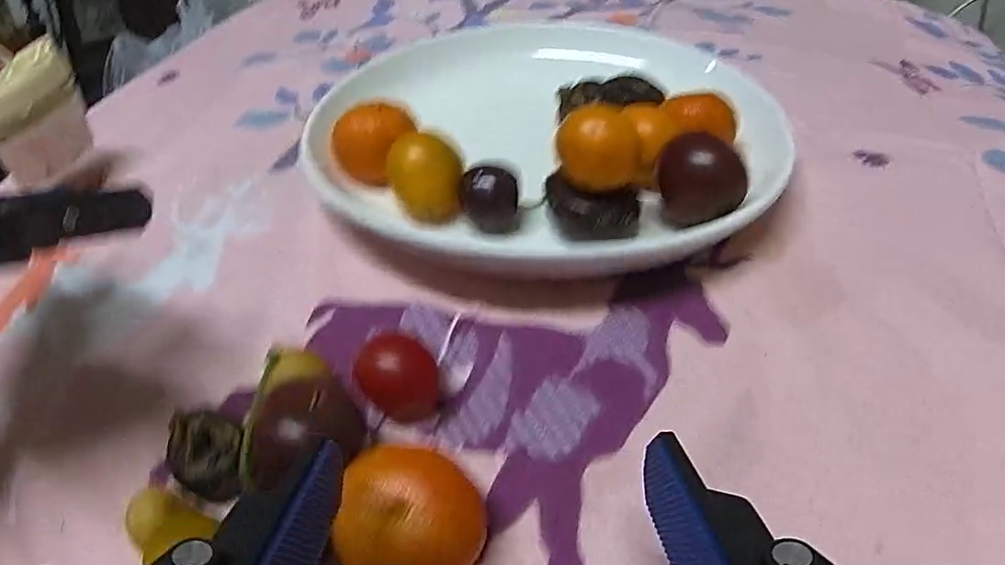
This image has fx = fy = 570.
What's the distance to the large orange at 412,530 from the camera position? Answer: 13.3 cm
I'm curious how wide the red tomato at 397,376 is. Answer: 3.3 cm
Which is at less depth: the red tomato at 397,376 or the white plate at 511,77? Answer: The red tomato
